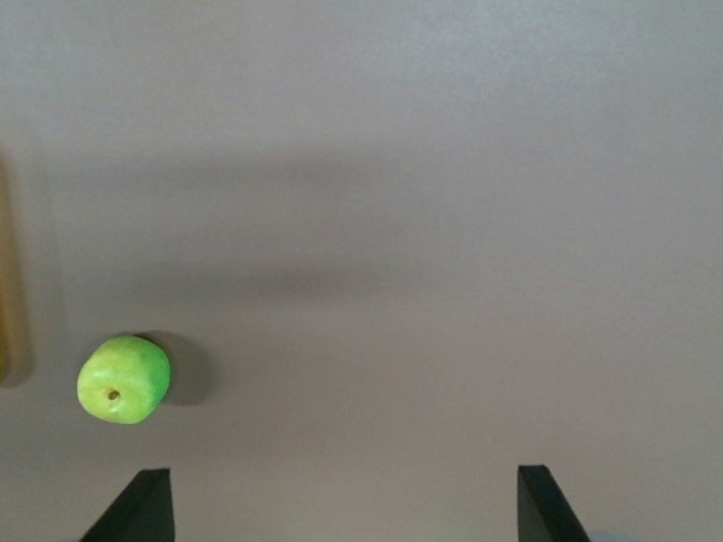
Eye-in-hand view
Quick one: depth of the spot at pixel column 244, row 111? [centimetres] A rough figure will do. Return JSON.
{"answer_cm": 52}
Which is nearer to us in this shot, the spot at pixel column 591, row 20 or the spot at pixel column 153, row 306? Return JSON.
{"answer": "spot at pixel column 591, row 20"}
Seen from the camera, which is farther off, the spot at pixel column 543, row 471 or the spot at pixel column 694, row 214? Return JSON.
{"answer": "spot at pixel column 694, row 214"}
What's the distance to the spot at pixel column 460, row 176 from the camera position? [centimetres] A rough figure will do. Return JSON.
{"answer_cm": 53}
I need the actual distance from the spot at pixel column 244, row 111 to the spot at pixel column 543, row 471, not the on-screen one. [centimetres] A rough figure will do. Return JSON.
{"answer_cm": 45}
distance camera the spot at pixel column 276, row 53
[centimetres] A rough figure will do. Return JSON.
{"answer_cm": 51}
